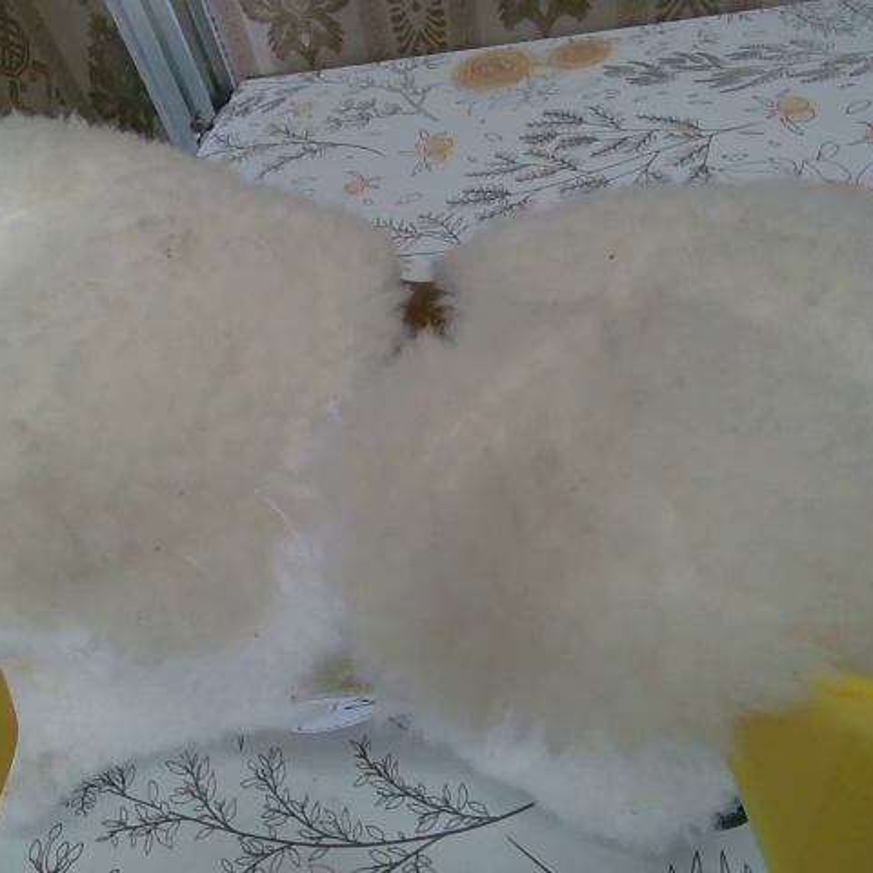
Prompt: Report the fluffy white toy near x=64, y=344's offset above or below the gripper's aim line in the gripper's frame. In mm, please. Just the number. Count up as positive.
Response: 37

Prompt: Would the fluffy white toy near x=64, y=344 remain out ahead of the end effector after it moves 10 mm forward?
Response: Yes.

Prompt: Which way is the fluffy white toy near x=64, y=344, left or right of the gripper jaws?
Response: left

